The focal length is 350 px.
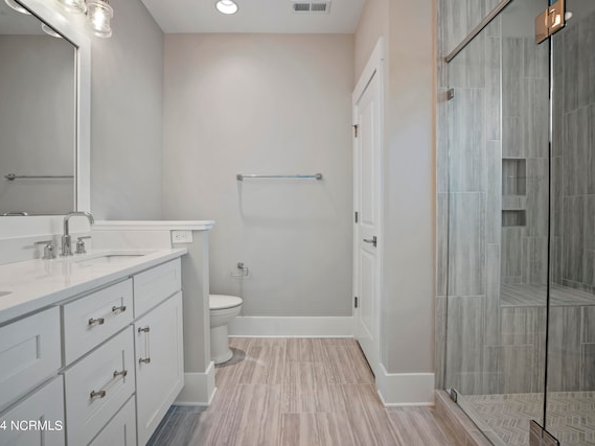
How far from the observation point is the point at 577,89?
1.25 meters

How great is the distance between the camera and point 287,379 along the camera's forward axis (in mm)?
2216

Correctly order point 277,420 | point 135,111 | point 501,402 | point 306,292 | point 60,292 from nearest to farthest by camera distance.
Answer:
point 60,292
point 501,402
point 277,420
point 135,111
point 306,292

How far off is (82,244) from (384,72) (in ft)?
5.86

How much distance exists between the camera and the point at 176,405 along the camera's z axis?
1.90 meters

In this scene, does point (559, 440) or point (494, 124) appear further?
point (494, 124)

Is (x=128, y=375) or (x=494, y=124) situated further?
(x=494, y=124)

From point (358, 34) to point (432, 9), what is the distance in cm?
103

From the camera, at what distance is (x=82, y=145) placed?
188 cm

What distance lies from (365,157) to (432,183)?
28.1 inches

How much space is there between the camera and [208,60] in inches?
117

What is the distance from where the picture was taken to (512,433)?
1375mm

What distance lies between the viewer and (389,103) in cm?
189

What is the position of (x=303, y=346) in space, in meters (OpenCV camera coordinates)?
(0.05, 0.98, 2.79)

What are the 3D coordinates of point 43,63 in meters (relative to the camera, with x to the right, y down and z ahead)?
(-1.16, -0.73, 1.63)

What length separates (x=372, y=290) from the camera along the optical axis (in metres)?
2.26

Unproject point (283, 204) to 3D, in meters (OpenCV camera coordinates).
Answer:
(-0.11, -0.16, 2.99)

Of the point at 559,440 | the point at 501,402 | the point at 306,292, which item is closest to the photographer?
the point at 559,440

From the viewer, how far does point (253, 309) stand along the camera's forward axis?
300 centimetres

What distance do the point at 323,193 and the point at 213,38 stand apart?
5.24ft

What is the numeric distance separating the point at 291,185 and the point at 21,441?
2.42 metres

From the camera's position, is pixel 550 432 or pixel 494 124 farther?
pixel 494 124

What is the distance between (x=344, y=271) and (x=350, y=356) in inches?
27.7
